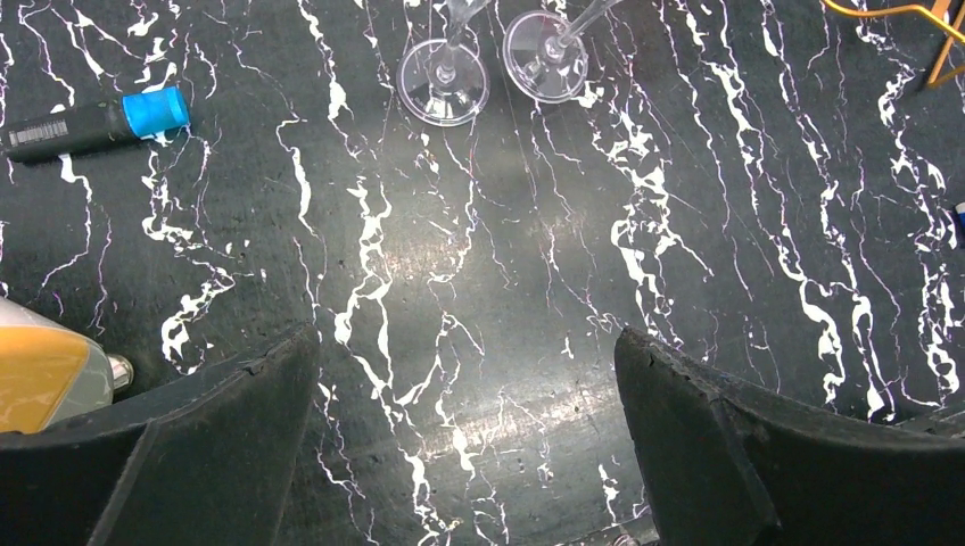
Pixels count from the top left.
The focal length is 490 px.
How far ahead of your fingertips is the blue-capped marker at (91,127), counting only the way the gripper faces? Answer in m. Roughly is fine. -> around 0.19m
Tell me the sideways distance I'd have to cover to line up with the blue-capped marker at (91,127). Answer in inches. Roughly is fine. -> left: 9in
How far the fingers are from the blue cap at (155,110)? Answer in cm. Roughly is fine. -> around 29cm
